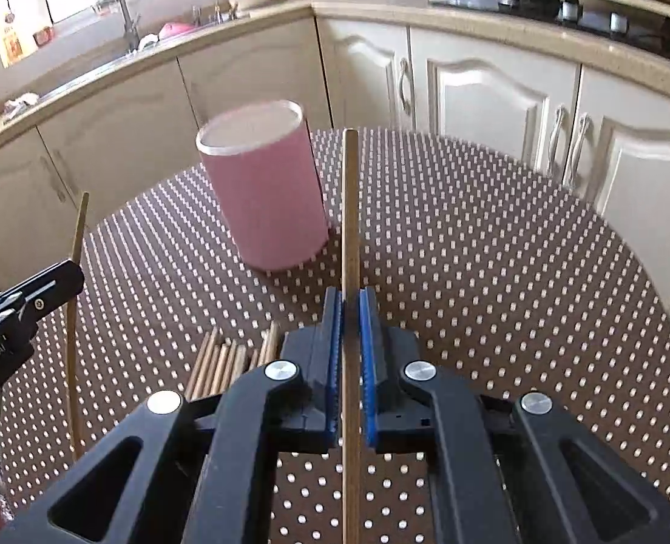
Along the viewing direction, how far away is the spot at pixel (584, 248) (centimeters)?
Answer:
Estimated at 26.1 centimeters.
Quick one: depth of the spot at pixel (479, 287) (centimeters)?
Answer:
Depth: 26.0 centimeters.
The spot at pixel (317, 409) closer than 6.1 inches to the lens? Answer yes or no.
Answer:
yes
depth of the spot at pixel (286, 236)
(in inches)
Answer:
Close to 11.2 inches.
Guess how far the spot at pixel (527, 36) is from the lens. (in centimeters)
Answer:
About 46.8 centimeters from the camera.
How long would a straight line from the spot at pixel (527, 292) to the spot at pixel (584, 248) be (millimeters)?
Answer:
About 74 millimeters.
